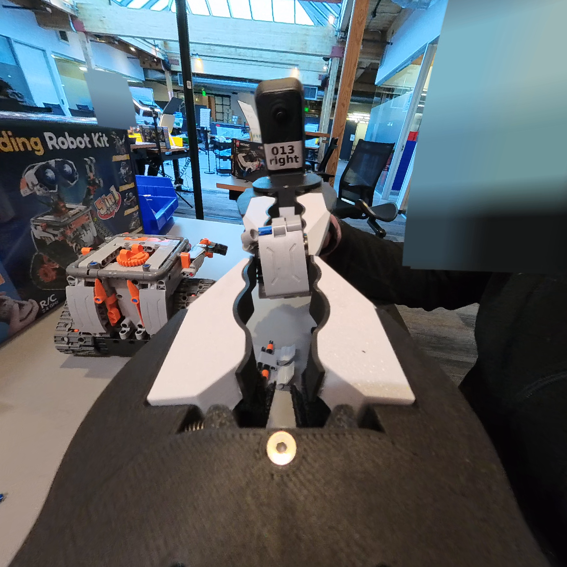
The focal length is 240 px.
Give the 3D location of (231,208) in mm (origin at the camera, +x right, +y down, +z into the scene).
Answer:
(-751, -1094, 3448)

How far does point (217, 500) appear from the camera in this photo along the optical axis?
0.04 meters

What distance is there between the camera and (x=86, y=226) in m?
0.36

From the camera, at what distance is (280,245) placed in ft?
0.41

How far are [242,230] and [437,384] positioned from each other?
62.9 cm

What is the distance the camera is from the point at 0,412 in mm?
214

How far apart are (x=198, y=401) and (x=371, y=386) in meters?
0.05

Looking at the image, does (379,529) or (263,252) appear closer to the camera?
(379,529)

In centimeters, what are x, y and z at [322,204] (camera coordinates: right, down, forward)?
(3.4, -6.7, 20.4)

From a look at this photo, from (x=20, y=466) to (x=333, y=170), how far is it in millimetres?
4072

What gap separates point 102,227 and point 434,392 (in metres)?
0.48

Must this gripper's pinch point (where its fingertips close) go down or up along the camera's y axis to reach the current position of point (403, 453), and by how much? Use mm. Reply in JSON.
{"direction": "down", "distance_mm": 50}

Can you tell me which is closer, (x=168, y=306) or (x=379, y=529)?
(x=379, y=529)

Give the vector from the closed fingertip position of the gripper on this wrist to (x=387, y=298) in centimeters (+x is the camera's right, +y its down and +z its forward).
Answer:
(17.4, 4.1, 24.7)

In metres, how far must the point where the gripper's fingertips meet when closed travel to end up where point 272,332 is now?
0.20

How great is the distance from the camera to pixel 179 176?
356.1 centimetres

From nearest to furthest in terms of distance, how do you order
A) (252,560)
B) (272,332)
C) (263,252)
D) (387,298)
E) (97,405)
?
(252,560)
(97,405)
(263,252)
(272,332)
(387,298)

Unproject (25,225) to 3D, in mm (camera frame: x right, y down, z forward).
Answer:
(-300, -67, 276)

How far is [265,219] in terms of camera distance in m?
0.19

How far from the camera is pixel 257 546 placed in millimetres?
38

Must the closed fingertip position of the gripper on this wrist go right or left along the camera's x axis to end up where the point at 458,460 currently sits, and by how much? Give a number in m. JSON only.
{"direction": "right", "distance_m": 0.037}

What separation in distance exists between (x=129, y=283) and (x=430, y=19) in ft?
18.78

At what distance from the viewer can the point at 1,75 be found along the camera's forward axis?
4.60 metres

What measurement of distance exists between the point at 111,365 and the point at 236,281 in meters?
0.25

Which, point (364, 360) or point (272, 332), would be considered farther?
point (272, 332)

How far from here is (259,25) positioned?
16.403 feet

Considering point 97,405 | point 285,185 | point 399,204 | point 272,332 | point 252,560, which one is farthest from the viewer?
point 399,204
